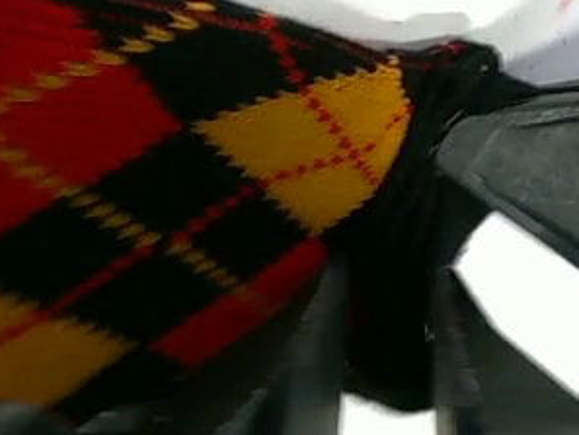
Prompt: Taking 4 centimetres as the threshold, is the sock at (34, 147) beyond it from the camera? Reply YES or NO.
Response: YES.

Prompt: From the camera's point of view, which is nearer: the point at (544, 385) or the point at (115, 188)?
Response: The point at (544, 385).

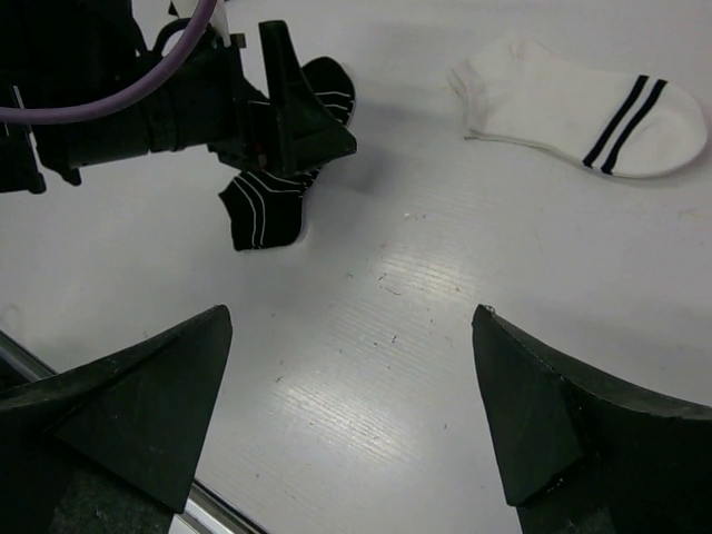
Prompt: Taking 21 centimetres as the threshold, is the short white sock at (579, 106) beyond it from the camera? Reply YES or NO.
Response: YES.

